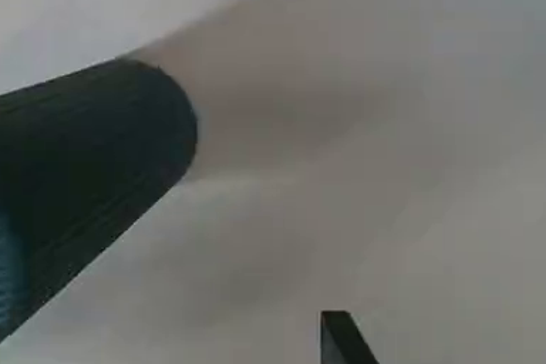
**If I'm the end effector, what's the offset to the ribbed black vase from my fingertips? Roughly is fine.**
5 cm to the left / 3 cm up / 4 cm forward

